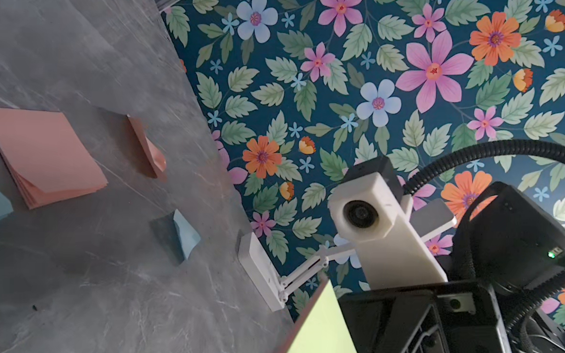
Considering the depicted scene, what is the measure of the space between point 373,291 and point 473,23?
629mm

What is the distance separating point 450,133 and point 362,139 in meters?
0.179

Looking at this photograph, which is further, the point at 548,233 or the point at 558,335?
the point at 558,335

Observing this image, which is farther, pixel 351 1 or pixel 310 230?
pixel 310 230

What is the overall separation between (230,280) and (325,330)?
39.8 cm

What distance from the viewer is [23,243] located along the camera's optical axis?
0.749 ft

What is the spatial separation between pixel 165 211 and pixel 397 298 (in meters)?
0.318

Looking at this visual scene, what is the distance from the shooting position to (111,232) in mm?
310

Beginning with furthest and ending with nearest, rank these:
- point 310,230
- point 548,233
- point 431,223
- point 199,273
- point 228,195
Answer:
point 310,230, point 228,195, point 431,223, point 199,273, point 548,233

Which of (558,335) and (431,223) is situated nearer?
(558,335)

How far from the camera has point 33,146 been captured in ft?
0.869

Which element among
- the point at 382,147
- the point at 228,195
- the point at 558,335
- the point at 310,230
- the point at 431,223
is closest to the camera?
the point at 558,335

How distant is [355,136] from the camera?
2.267 feet

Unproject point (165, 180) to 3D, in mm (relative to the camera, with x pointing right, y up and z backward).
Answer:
(-155, -7, -434)

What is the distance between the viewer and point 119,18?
0.502m

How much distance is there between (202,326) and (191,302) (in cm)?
3.0

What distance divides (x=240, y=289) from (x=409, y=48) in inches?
21.09

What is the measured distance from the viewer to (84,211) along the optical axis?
290 mm

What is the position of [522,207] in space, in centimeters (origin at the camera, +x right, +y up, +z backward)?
(15.7, -1.9, -20.4)

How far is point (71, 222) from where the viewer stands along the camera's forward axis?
272 mm

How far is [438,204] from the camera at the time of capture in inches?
21.79

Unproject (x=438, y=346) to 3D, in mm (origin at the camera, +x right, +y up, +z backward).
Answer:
(82, -84, -160)

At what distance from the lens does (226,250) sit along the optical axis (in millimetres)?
522
